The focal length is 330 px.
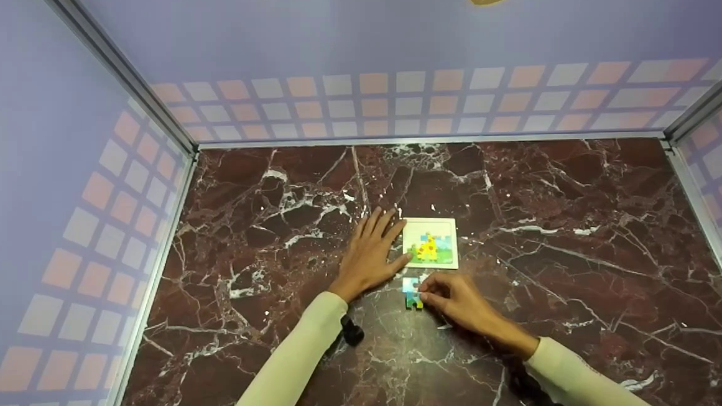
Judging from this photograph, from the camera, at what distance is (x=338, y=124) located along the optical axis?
81.7cm

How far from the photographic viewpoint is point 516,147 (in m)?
0.784

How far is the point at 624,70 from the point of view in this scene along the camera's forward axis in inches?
26.15

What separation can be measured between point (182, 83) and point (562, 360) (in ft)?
2.847

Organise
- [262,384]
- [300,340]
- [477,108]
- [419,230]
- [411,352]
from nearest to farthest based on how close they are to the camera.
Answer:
1. [262,384]
2. [300,340]
3. [411,352]
4. [419,230]
5. [477,108]

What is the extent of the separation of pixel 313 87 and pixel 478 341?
61.0 centimetres

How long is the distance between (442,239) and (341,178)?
0.270 m

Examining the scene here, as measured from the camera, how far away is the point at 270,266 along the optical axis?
26.91 inches

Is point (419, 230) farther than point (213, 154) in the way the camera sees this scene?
No

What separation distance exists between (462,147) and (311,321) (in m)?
0.532

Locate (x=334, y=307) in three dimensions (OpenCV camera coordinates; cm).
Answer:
(-4.6, 18.1, 56.2)

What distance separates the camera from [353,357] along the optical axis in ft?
1.935

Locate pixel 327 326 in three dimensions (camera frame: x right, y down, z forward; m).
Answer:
(-0.056, 0.209, 0.547)

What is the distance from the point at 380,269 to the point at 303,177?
0.306 metres

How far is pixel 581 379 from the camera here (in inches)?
17.75

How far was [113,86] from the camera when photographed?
64.9 centimetres

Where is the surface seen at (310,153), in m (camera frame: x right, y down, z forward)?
(-0.127, -0.124, 0.818)

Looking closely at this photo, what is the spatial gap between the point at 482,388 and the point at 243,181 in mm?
662

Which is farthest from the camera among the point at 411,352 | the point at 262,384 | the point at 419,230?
the point at 419,230

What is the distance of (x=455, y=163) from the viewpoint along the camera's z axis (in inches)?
30.43

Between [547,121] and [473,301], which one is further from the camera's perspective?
[547,121]

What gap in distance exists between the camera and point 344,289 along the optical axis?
1.958ft

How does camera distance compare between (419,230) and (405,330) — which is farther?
(419,230)
